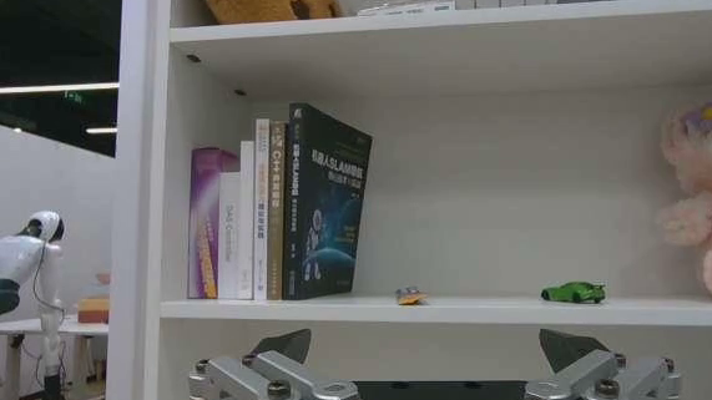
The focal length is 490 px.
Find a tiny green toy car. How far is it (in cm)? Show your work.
Position in the image: (574, 292)
Edge pixels: (541, 292), (605, 292)
Span in the image = 605 - 541 = 64 px
True span ~ 7.6 cm
Distance = focal length * true span / span in the image = 490 * 7.6 / 64 = 58.2 cm
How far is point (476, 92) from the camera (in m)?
0.786
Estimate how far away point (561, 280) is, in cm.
76.1
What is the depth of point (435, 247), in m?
0.791
